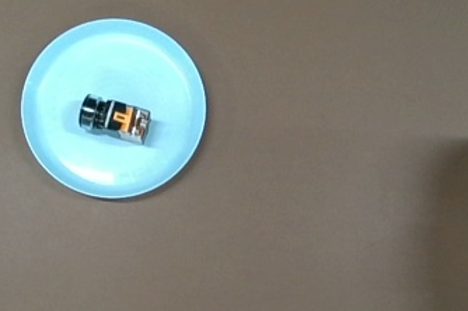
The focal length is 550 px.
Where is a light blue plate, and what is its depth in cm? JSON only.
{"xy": [114, 59], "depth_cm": 56.8}
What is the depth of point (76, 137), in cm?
55.8
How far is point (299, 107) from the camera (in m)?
0.58
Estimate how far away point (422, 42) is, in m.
0.59
